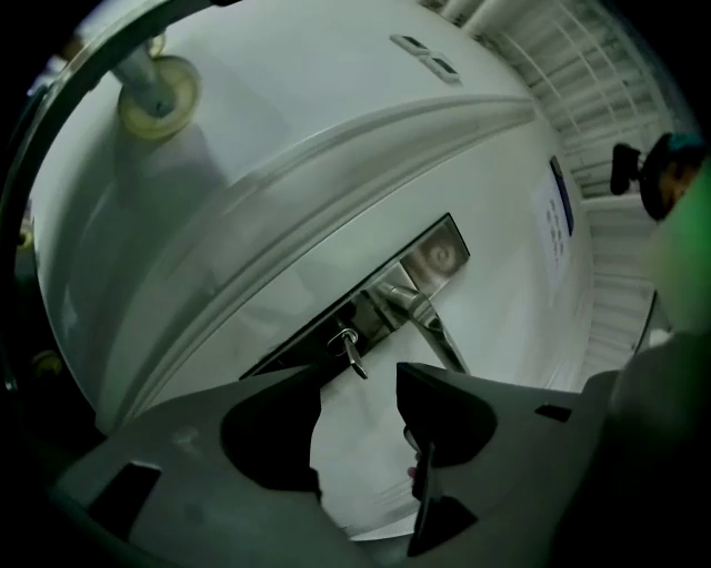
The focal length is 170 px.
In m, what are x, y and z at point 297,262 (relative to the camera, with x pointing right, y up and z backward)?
(-0.059, 0.020, -0.157)

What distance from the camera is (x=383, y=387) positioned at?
0.663 feet

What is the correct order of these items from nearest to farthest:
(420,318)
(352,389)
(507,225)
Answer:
1. (420,318)
2. (352,389)
3. (507,225)

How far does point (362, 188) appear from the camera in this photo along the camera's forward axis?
0.171 metres

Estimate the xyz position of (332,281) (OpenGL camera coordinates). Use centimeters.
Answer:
(-2.5, 0.2, -16.6)

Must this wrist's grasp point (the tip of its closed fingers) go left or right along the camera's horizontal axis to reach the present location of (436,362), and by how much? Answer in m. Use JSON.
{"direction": "right", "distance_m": 0.105}

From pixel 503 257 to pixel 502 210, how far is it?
0.081 metres

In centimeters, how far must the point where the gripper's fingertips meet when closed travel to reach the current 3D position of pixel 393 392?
14.5

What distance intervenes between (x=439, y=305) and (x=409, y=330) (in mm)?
51

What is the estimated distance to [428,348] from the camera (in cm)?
21.1

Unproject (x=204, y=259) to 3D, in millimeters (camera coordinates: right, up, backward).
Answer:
(-163, 26, -141)

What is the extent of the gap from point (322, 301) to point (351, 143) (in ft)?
0.603

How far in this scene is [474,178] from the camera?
7.80 inches

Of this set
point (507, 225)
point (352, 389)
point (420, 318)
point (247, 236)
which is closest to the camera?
point (420, 318)

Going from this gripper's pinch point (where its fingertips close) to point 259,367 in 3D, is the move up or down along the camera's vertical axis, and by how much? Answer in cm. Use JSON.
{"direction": "down", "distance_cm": 3.8}

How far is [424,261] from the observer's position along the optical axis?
0.178 m

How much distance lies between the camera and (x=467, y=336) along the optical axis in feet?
0.739

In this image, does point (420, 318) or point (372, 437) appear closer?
point (420, 318)

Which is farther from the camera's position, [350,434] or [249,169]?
[350,434]

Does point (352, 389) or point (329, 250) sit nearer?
point (329, 250)

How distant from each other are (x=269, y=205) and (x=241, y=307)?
0.357 ft

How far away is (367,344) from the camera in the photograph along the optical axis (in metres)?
0.173

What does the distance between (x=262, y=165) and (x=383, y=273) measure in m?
0.176

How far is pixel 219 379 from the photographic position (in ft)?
0.491

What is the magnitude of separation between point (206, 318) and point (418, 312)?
0.711 ft

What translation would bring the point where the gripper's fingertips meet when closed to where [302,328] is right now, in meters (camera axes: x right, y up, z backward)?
(-0.064, 0.006, -0.053)

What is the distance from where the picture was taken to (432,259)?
0.593 feet
